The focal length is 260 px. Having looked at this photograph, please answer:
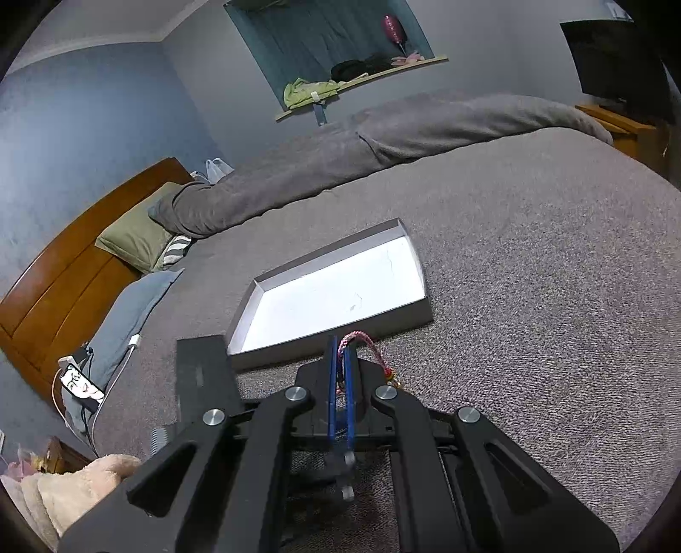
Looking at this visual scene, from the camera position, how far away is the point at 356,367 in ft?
0.330

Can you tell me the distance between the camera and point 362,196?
2.081 ft

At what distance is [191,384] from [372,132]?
83.4cm

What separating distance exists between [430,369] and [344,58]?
2936 millimetres

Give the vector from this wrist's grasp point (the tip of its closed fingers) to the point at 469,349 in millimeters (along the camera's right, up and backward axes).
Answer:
(121, -29, -85)

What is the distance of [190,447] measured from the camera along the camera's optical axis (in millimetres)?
56

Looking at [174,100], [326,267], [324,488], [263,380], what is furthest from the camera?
[174,100]

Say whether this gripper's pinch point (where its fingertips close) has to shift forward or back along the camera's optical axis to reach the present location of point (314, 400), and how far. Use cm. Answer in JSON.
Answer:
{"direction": "back", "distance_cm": 4.7}

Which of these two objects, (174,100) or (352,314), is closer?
(352,314)

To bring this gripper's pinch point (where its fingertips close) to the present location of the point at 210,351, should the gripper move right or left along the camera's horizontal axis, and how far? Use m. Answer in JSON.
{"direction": "left", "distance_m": 0.066}

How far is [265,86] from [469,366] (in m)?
2.536

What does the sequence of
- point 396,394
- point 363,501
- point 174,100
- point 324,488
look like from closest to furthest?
point 396,394 → point 324,488 → point 363,501 → point 174,100

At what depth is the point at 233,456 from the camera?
0.065 m

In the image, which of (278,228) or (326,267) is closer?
(326,267)

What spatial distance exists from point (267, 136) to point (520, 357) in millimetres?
2533

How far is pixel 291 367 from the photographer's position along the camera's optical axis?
0.307m

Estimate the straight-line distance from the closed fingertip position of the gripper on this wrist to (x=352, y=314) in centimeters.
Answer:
20.4

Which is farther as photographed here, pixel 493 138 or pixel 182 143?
pixel 182 143

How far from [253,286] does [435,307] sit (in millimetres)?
334

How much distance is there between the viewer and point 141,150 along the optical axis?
54.91 inches

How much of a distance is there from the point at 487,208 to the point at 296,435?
1.388 feet

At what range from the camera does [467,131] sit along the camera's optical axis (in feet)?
1.938

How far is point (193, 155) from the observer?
186.5cm

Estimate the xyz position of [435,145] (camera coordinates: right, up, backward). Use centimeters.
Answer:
(28.1, 38.1, -63.9)

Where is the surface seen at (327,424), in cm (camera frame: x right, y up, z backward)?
(-0.3, -4.6, -7.3)

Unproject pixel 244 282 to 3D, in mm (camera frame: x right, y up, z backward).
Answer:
(-207, -8, -562)

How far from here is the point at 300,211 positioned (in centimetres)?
75.2
